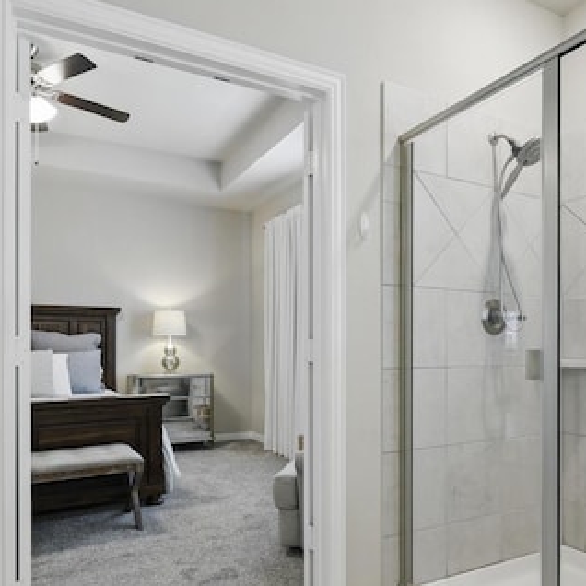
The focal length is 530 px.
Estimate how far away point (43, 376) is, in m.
4.09
